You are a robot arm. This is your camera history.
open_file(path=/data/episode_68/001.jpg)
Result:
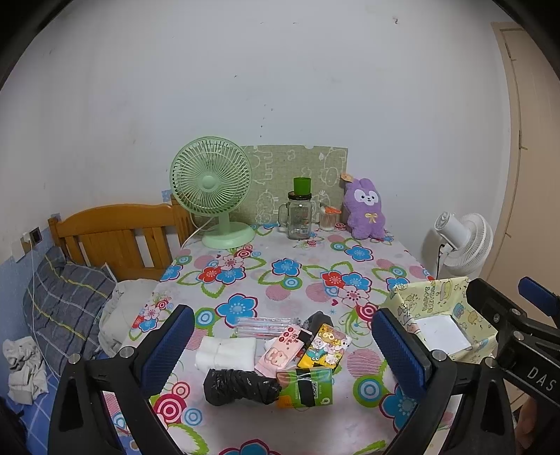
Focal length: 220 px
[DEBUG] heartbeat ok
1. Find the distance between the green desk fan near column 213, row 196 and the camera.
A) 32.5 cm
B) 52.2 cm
B)
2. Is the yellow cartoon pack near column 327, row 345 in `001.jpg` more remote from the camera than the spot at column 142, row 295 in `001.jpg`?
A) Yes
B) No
B)
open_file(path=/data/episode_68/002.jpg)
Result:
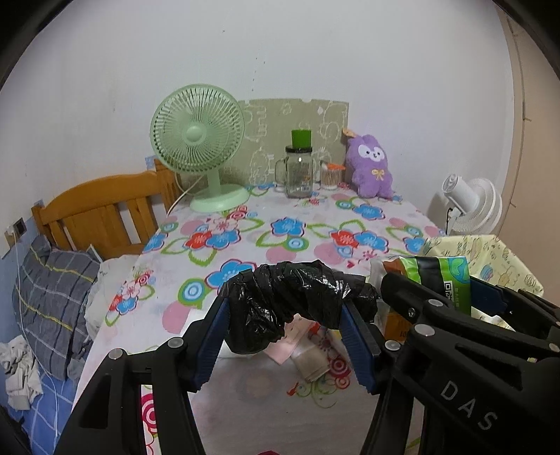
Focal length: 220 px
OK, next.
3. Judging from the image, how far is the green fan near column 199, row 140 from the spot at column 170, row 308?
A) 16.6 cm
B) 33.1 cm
B)
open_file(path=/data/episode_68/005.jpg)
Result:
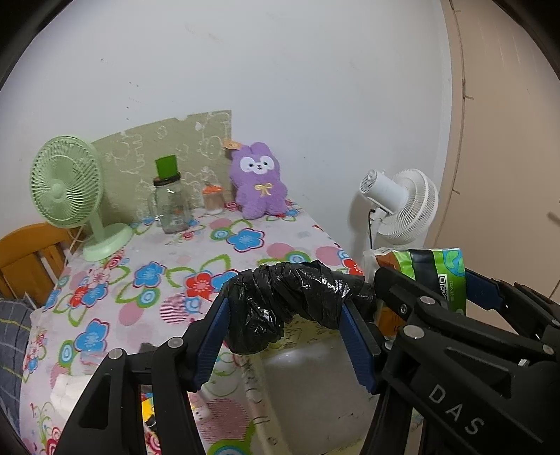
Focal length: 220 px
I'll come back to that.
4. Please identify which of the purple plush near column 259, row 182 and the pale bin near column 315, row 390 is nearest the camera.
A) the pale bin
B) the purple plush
A)
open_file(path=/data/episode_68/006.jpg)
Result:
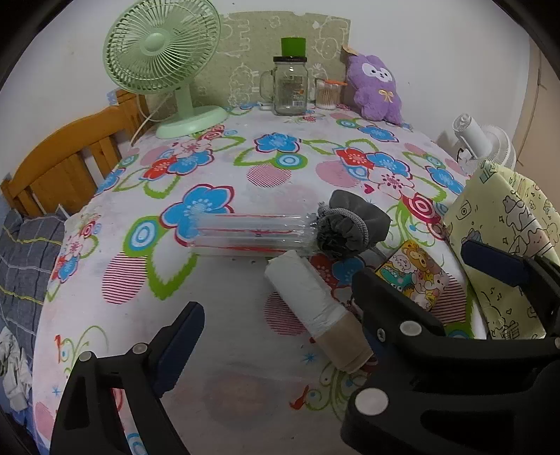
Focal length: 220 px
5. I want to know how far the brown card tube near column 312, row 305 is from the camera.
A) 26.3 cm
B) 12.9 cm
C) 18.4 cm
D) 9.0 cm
B)
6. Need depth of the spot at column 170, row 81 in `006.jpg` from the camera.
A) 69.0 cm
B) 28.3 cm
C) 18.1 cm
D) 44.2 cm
B)
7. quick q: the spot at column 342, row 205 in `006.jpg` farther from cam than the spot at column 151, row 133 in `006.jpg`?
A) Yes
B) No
B)
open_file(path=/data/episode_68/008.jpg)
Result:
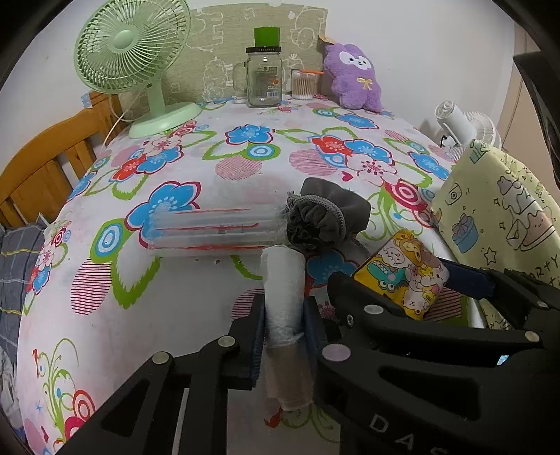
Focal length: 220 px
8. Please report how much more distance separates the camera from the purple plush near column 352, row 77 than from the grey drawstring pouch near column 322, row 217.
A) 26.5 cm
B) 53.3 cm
A)
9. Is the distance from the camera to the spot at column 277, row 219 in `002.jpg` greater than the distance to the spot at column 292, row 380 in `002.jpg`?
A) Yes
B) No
A)
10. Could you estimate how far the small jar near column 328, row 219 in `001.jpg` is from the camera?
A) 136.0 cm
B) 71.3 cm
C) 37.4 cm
B)
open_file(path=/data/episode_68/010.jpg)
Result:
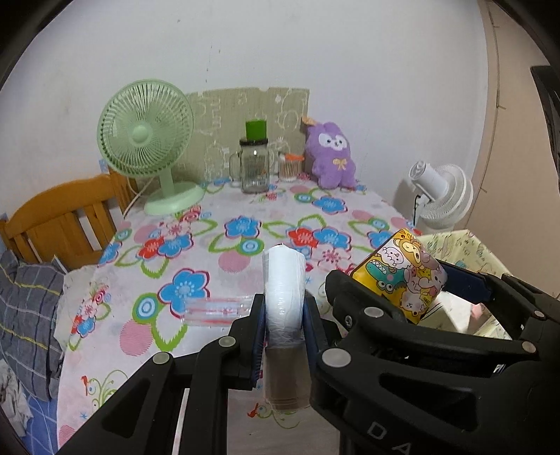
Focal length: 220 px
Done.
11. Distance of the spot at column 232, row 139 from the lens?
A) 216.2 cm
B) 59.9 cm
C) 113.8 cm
B)
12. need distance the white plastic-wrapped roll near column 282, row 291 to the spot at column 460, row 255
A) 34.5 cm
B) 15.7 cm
A)
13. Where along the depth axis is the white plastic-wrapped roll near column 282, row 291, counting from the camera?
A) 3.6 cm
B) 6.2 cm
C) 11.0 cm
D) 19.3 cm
C)
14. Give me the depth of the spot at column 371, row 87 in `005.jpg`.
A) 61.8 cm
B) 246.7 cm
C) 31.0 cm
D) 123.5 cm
A)
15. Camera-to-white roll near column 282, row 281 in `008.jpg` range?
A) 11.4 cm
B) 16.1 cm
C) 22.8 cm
A)
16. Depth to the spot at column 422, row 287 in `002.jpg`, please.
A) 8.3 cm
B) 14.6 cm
A)
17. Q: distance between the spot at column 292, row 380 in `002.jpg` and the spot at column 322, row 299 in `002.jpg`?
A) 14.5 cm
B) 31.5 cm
A)
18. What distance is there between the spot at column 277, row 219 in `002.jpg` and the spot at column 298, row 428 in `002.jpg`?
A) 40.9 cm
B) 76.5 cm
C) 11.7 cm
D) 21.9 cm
A)
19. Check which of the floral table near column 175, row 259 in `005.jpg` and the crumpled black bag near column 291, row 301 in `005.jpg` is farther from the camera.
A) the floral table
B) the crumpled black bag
A)
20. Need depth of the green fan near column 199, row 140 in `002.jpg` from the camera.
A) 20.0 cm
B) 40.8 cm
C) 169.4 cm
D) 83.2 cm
B)
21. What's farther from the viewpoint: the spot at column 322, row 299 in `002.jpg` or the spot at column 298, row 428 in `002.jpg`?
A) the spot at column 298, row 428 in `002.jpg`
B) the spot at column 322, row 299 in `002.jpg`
A)
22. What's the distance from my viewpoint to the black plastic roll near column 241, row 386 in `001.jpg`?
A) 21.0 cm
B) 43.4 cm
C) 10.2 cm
A)
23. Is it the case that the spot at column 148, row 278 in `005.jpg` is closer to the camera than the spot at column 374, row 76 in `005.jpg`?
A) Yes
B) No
A)
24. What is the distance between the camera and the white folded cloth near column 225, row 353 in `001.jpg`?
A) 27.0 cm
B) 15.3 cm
A)
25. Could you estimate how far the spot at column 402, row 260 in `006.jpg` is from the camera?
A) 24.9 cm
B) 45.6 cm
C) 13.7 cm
C)
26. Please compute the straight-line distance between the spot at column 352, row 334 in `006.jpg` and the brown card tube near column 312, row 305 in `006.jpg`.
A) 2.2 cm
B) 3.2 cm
B)
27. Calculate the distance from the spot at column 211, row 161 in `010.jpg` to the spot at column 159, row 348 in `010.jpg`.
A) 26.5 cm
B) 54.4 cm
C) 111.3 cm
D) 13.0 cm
B)
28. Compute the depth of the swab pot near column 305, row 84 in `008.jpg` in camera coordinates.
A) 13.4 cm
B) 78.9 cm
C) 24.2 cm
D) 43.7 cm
D)
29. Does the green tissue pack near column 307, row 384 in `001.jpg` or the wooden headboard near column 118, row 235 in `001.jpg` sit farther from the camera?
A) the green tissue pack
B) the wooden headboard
B)
